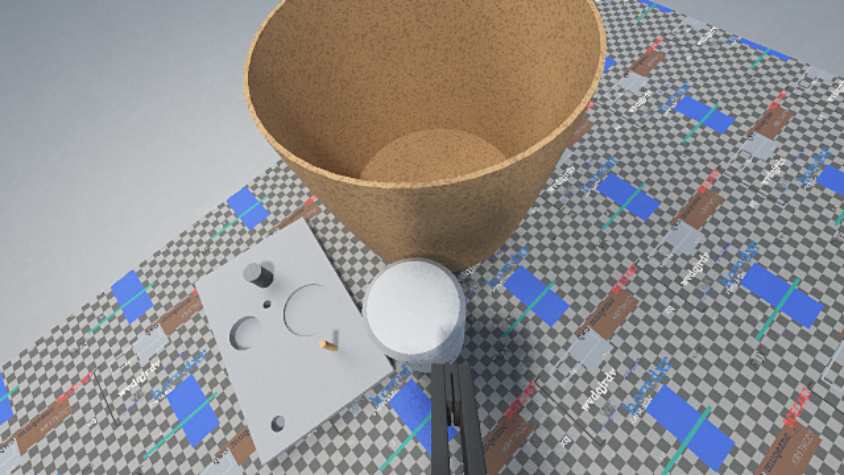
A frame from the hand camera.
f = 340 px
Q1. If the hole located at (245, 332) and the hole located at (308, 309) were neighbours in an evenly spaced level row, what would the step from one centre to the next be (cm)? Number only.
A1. 6.4

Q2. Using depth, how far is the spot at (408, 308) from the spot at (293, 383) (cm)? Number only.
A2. 16.6

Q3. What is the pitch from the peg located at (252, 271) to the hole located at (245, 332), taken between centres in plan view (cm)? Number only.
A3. 5.4

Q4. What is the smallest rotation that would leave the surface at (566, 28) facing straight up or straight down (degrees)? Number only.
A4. 88

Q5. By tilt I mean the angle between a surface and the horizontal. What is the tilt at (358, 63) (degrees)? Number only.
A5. 85

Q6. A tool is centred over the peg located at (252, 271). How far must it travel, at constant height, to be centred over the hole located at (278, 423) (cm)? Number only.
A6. 13.6

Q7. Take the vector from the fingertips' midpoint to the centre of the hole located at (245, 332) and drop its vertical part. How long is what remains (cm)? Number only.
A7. 20.5

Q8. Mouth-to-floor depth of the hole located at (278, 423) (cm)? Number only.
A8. 0.9

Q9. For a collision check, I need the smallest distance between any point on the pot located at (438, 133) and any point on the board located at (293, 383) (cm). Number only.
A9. 3.9

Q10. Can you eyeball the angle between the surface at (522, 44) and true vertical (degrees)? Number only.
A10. 4

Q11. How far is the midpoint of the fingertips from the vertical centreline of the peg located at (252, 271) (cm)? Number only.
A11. 21.5

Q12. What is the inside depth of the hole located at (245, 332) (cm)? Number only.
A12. 0.9

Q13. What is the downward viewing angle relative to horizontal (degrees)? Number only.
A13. 65

